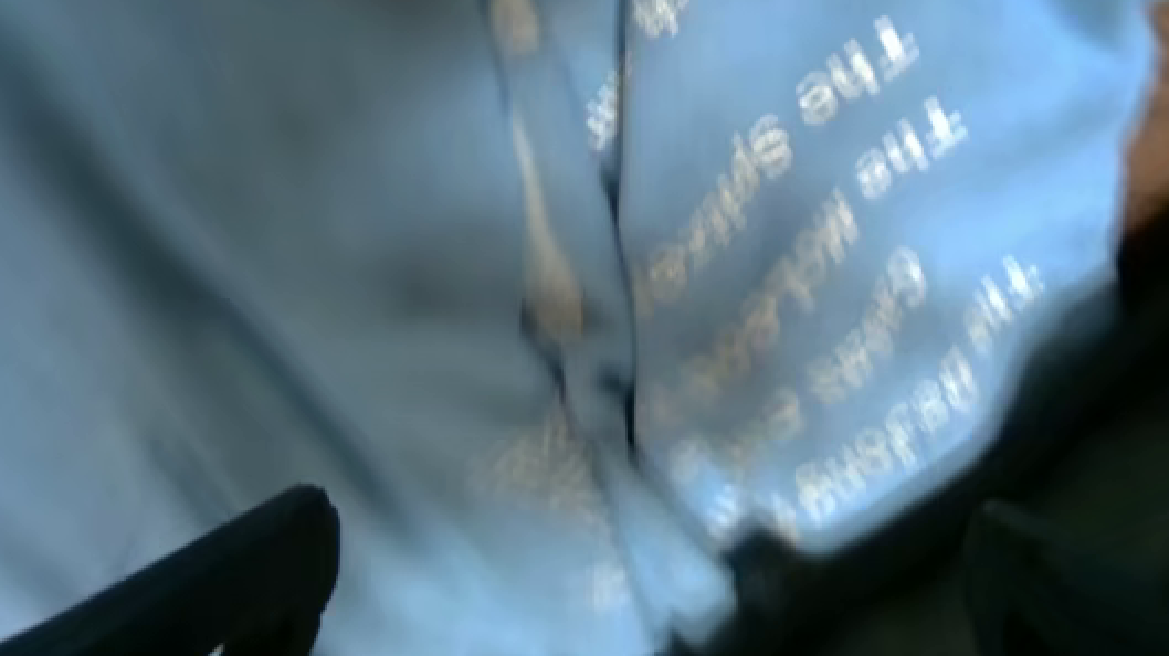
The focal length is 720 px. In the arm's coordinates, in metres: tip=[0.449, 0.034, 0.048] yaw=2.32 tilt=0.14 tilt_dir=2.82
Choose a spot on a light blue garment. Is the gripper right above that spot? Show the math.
Light blue garment: pixel (425, 171)
Where the gripper would land: (616, 332)
Offset right in the picture: about -0.035 m
Offset up in the picture: about 0.035 m
Picture right, in the arm's axes = (cos(yaw), sin(yaw)) = (cos(2.32), sin(2.32)) = (-0.681, 0.732)
Picture up, in the arm's axes = (-sin(yaw), cos(yaw)) = (-0.732, -0.681)
Move = offset right * picture right + offset up * picture up = -0.035 * (-0.681, 0.732) + 0.035 * (-0.732, -0.681) = (-0.002, -0.049) m
Target = tip + move = (0.449, 0.034) + (-0.002, -0.049) = (0.447, -0.015) m
Distance to move = sqrt((-0.002)^2 + (-0.049)^2) = 0.049 m
Lined up (within 0.02 m)? 0.049 >= 0.02, so no
